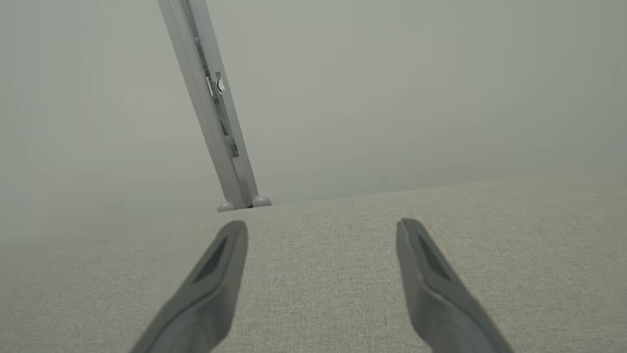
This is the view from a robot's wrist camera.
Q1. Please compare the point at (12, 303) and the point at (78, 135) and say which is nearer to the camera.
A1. the point at (12, 303)

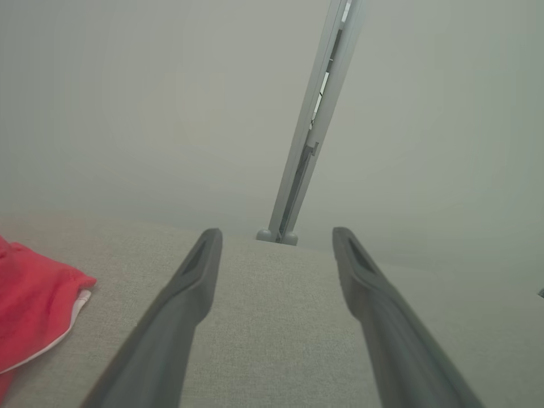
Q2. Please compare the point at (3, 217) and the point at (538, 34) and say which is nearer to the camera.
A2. the point at (3, 217)

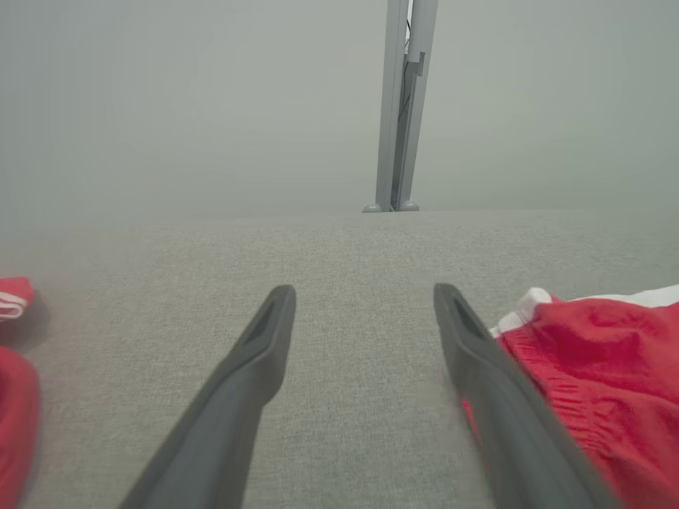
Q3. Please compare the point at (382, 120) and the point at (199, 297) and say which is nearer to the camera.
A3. the point at (199, 297)

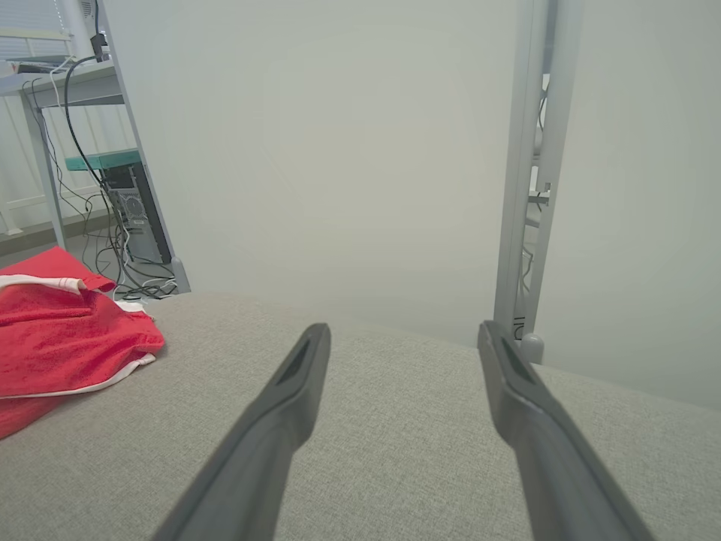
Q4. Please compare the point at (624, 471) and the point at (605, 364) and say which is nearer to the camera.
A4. the point at (624, 471)

